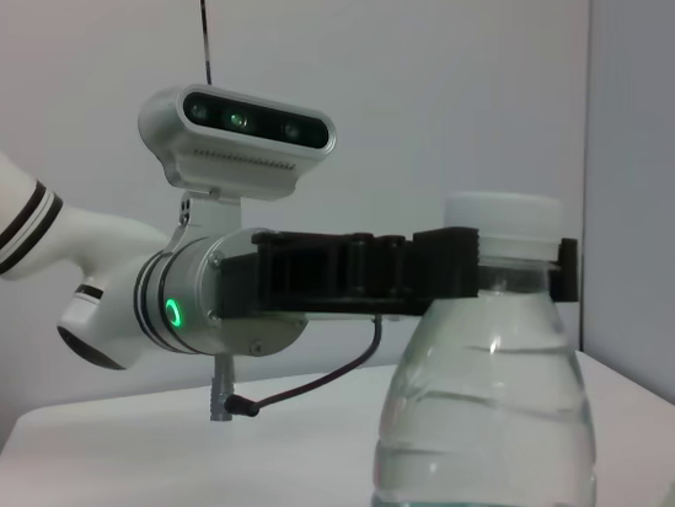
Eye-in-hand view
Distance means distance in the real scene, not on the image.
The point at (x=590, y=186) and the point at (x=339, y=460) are 416 millimetres apart.
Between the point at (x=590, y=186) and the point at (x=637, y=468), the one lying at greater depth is the point at (x=590, y=186).
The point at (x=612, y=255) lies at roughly 790 millimetres from the camera.
